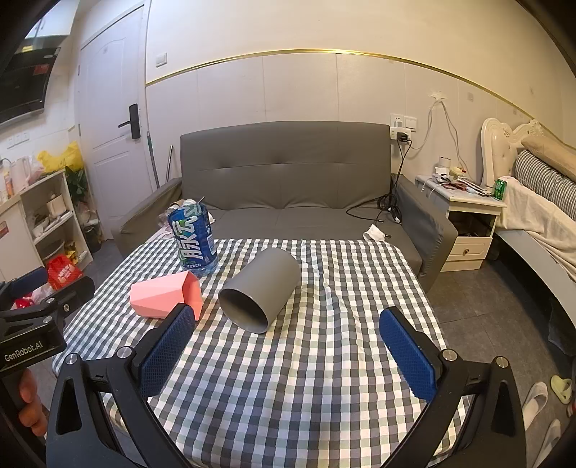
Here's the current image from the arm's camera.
The grey cup — how wide is it in reality? Report lengths in cm.
6.8
Measure the tabletop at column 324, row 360 to the grey cup at column 260, row 290, straight line. Report lengths in cm.
10.7
How long do you think the grey cup is? Report lengths in cm.
11.6
